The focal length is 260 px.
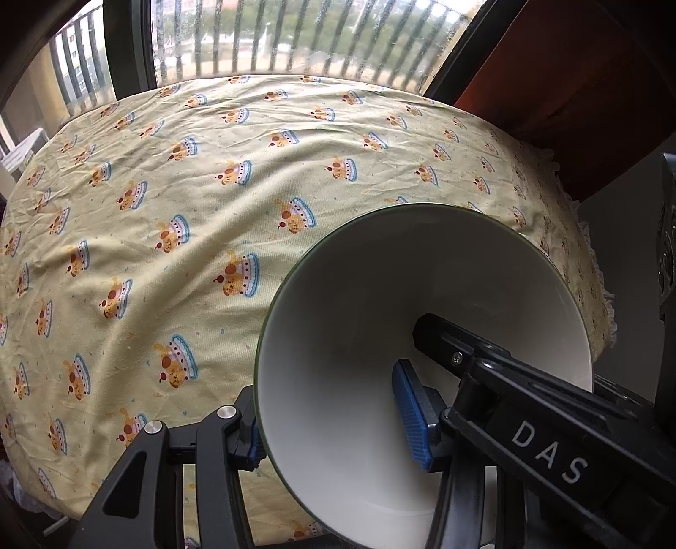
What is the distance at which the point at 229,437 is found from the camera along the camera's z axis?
2.69 inches

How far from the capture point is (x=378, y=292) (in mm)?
114

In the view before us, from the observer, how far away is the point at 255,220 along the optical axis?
0.718 ft

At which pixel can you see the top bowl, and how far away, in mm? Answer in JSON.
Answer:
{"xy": [380, 304], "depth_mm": 117}

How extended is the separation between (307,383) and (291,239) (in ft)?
0.521

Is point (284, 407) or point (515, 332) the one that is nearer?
point (284, 407)

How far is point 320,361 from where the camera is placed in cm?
10.1

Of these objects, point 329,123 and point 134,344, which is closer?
point 134,344

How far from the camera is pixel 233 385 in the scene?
0.176m

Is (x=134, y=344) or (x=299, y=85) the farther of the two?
(x=299, y=85)

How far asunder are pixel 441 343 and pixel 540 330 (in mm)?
52

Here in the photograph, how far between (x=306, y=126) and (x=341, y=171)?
8.8cm

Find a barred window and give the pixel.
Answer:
[295, 38]

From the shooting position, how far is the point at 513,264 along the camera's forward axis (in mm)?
99

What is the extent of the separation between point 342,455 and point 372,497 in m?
0.021

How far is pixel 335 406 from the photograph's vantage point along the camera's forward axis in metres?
0.100

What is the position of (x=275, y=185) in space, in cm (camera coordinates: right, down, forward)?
(-6.5, -10.9, 23.6)

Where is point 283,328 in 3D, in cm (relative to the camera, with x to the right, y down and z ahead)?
(-1.9, 1.1, 8.3)

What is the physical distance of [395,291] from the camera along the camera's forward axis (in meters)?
0.117
